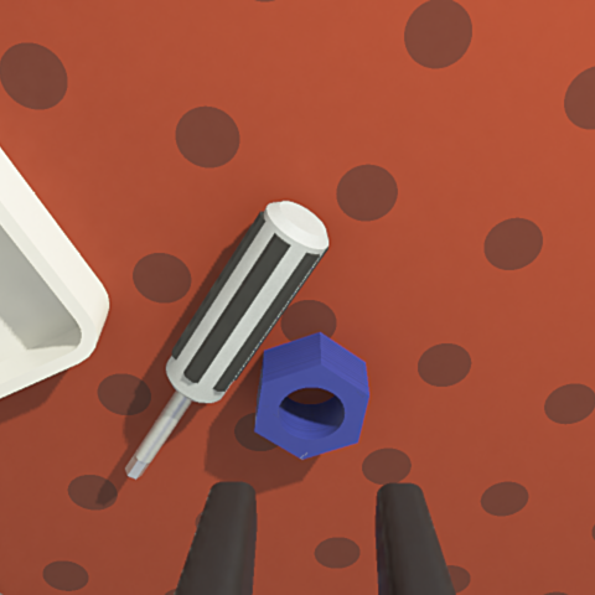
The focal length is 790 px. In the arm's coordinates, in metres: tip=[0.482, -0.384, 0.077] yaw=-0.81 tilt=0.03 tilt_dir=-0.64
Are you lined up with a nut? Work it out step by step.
Nut: pixel (311, 419)
Where the gripper would land: (306, 119)
Error right in the picture ≈ 0.001 m
Error up in the picture ≈ -0.115 m
Picture right, in the arm's axes = (cos(yaw), sin(yaw)) = (cos(-0.81), sin(-0.81)) = (0.689, -0.724)
Picture up, in the arm's axes = (-sin(yaw), cos(yaw)) = (0.724, 0.689)
Move = error right · picture right + error up · picture up = 0.001 · (0.689, -0.724) + (-0.115) · (0.724, 0.689) = (-0.083, -0.080) m
Target = tip + move = (0.482, -0.384) + (-0.083, -0.080) = (0.399, -0.464) m
Distance to move = √((-0.083)² + (-0.080)²) = 0.115 m
Lined up (within 0.02 m)? 0.115 ≥ 0.02, so no
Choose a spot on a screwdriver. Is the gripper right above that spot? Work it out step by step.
Screwdriver: pixel (237, 314)
Where the gripper would land: (306, 119)
Error right in the picture ≈ -0.023 m
Error up in the picture ≈ -0.056 m
Picture right, in the arm's axes = (cos(yaw), sin(yaw)) = (cos(-0.81), sin(-0.81)) = (0.689, -0.724)
Picture up, in the arm's axes = (-sin(yaw), cos(yaw)) = (0.724, 0.689)
Move = error right · picture right + error up · picture up = -0.023 · (0.689, -0.724) + (-0.056) · (0.724, 0.689) = (-0.056, -0.022) m
Target = tip + move = (0.482, -0.384) + (-0.056, -0.022) = (0.426, -0.406) m
Distance to move = √((-0.056)² + (-0.022)²) = 0.060 m
Lined up (within 0.02 m)? 0.060 ≥ 0.02, so no
